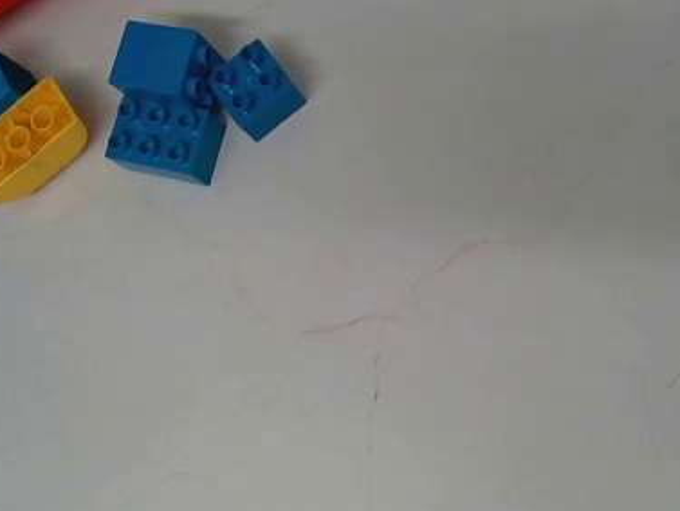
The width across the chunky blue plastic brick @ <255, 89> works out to 3 cm.
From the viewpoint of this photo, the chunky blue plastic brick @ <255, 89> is 32 cm away.
